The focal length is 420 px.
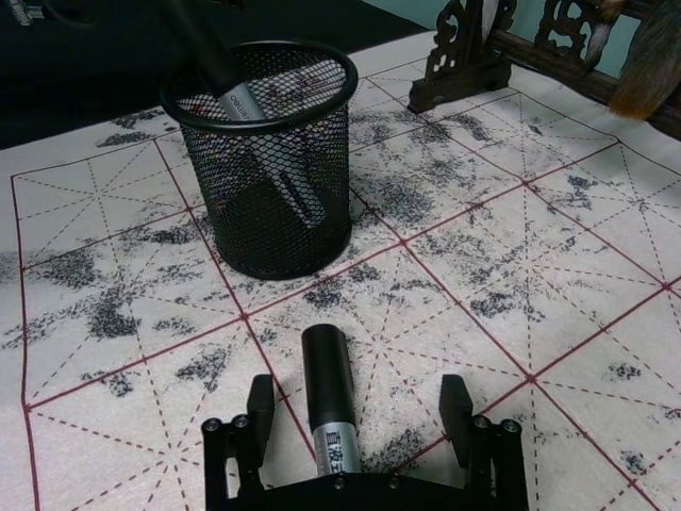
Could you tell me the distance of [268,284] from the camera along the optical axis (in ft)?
0.764

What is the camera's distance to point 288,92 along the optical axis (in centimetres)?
23.5

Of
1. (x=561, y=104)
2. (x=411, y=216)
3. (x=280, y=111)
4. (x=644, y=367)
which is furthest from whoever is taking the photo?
(x=561, y=104)

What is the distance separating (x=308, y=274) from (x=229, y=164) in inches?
3.11

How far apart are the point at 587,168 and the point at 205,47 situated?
26.2 centimetres

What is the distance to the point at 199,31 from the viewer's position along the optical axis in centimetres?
18.9

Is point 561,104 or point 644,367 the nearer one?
point 644,367

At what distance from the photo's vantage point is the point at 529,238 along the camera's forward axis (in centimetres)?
25.0

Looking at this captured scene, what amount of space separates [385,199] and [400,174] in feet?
0.101

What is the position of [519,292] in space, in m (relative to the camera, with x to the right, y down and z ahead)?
(0.098, 0.020, 0.224)

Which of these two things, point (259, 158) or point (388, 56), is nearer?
point (259, 158)

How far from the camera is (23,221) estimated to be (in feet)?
0.899

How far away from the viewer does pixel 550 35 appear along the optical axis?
0.290 m

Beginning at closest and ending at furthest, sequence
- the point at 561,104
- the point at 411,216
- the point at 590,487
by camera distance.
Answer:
the point at 590,487, the point at 411,216, the point at 561,104

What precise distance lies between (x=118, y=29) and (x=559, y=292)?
0.554 m

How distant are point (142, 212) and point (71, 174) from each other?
0.081 m

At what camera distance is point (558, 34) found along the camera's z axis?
27.7 centimetres

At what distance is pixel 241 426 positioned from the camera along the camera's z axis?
136mm

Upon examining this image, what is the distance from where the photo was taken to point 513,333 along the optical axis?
0.207 m

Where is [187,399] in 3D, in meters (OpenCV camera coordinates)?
(-0.068, 0.065, 0.189)

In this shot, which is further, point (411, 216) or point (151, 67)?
point (151, 67)

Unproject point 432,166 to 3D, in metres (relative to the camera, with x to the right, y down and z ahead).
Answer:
(0.068, -0.064, 0.302)

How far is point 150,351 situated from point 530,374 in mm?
182
